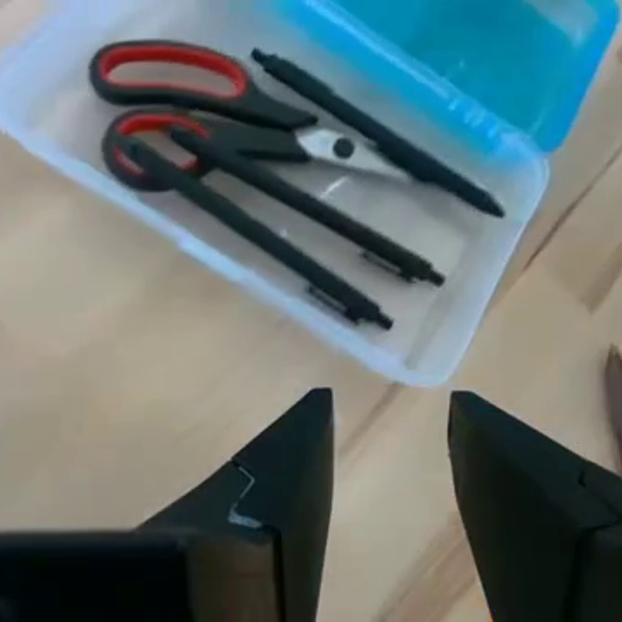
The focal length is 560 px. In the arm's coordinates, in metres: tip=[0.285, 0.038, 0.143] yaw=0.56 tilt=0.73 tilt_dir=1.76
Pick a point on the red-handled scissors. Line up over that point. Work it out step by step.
Red-handled scissors: pixel (273, 137)
Where the gripper would land: (261, 464)
Offset right in the image ≈ -0.005 m (as if seen from straight overhead; perspective puts the point's pixel right of the landing spot)
Offset up in the image ≈ 0.151 m
Image right, in the arm's axes = (cos(yaw), sin(yaw)) = (cos(0.56), sin(0.56)) = (0.847, 0.531)
Image up, in the arm's axes = (-sin(yaw), cos(yaw)) = (-0.531, 0.847)
Move = offset right * image right + offset up * image up = -0.005 * (0.847, 0.531) + 0.151 * (-0.531, 0.847) = (-0.084, 0.125) m
Goal = tip + move = (0.285, 0.038) + (-0.084, 0.125) = (0.201, 0.163) m
Distance to move = sqrt((-0.084)^2 + 0.125^2) = 0.151 m
Lined up before moving (within 0.02 m)? 0.151 >= 0.02, so no
